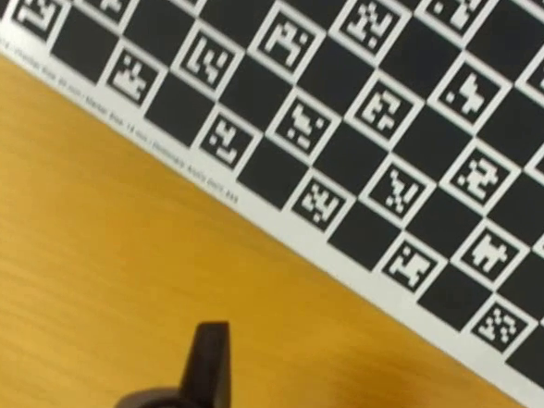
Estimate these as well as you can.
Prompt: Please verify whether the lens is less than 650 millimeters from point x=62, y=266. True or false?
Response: True

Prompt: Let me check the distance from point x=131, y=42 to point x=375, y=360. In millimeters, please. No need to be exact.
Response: 148

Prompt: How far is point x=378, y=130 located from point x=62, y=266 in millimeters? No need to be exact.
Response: 136

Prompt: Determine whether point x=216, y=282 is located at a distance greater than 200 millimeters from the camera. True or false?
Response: True

